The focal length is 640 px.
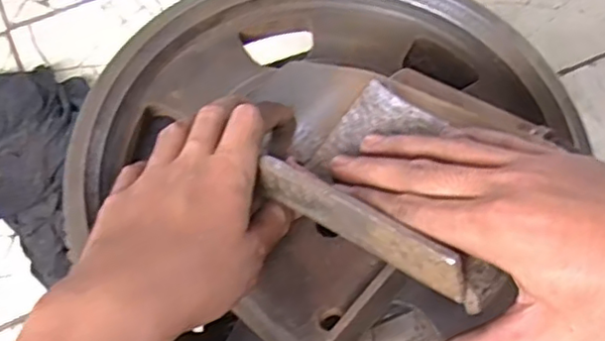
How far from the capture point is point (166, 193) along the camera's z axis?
288mm

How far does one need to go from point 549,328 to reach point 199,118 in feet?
0.636

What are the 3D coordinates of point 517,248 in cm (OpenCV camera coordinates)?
(8.3, 3.0, 24.7)

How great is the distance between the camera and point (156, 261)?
0.254m

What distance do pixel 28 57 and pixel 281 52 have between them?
1.717 feet

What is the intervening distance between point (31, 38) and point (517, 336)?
2.572ft

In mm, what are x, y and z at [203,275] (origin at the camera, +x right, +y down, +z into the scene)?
(-41, 43, 266)

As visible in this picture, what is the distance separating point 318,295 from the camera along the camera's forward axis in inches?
13.20

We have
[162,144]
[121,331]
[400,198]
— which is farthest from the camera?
[162,144]

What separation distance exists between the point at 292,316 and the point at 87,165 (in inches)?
5.99

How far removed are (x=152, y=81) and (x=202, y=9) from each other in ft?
0.202

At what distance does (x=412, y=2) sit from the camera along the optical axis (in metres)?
0.446

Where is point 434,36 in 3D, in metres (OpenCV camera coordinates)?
(0.093, -0.094, 0.449)

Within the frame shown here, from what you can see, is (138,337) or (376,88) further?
(376,88)

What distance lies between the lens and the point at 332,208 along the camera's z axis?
0.978ft

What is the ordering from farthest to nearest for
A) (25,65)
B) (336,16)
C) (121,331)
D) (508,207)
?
(25,65) → (336,16) → (508,207) → (121,331)

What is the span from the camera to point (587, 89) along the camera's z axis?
0.833m

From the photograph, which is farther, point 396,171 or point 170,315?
point 396,171

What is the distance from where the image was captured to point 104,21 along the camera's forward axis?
0.866 meters

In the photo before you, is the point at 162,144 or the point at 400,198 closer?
the point at 400,198

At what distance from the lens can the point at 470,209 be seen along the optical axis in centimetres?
26.2

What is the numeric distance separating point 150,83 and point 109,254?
201 millimetres

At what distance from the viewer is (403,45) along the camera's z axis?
0.451 meters
